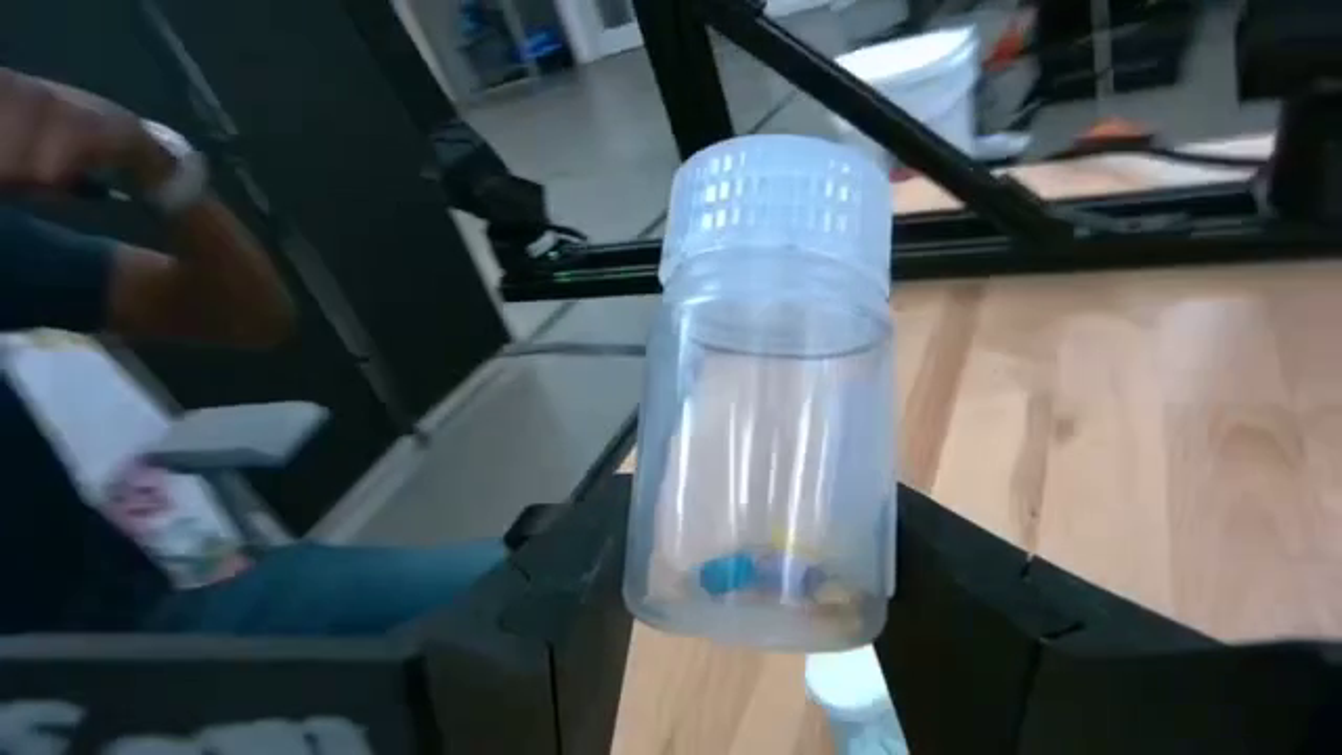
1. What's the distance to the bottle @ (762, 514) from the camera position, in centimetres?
7.9 centimetres
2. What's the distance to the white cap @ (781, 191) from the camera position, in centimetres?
8.9 centimetres
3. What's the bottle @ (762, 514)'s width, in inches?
1.3 inches
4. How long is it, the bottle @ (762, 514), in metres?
0.066 metres
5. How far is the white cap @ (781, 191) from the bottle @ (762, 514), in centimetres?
4.2 centimetres
